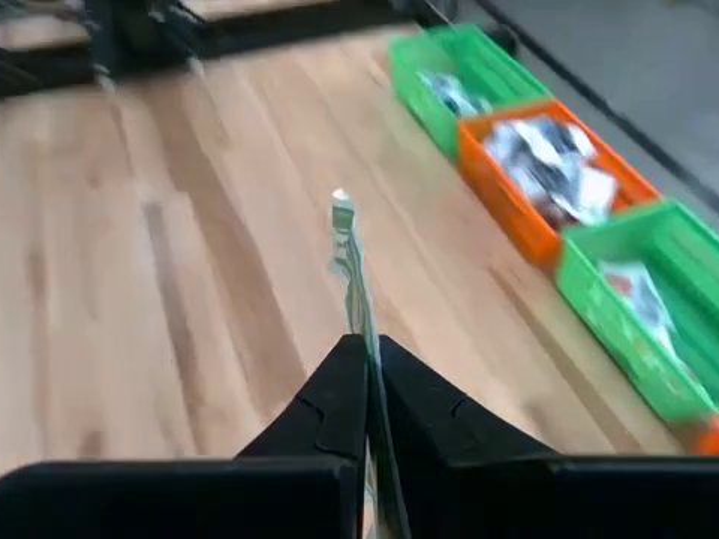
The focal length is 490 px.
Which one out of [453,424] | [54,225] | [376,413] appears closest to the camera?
[453,424]

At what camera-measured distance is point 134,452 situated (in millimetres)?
310

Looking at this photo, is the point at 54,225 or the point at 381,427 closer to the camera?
the point at 381,427

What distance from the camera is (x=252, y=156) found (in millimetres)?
491

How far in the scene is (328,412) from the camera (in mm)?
69

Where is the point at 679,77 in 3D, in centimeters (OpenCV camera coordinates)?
(140.9, -85.3, 223.6)

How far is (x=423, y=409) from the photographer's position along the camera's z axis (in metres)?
0.07

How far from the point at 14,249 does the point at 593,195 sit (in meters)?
0.50

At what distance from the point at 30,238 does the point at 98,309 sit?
108 millimetres

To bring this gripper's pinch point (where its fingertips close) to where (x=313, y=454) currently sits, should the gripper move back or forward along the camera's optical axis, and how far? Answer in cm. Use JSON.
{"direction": "back", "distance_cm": 5.2}

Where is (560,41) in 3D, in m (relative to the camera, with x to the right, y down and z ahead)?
(0.954, -1.090, 2.371)

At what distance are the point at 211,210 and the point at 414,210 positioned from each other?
0.19 metres

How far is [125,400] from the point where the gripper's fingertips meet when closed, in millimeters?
287

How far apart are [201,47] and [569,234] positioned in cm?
47.5

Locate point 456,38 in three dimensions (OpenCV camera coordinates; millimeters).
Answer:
(109, -266, 564)

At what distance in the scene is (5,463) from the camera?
0.30 meters

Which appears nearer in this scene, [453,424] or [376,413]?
[453,424]

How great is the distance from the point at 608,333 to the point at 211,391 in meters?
0.29

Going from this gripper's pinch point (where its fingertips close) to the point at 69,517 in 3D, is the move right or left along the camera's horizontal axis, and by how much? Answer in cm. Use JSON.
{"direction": "left", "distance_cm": 2.4}

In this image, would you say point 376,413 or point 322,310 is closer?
point 376,413

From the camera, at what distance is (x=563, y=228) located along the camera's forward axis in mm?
419

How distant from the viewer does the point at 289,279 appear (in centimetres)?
40.4

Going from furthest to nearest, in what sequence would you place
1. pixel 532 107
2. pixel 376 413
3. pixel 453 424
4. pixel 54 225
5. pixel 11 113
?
pixel 11 113 → pixel 532 107 → pixel 54 225 → pixel 376 413 → pixel 453 424

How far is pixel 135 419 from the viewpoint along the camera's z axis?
32.3cm

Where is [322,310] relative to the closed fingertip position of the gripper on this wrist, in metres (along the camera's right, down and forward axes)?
(-0.033, 0.014, 0.278)

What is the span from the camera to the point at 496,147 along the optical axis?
0.45 metres
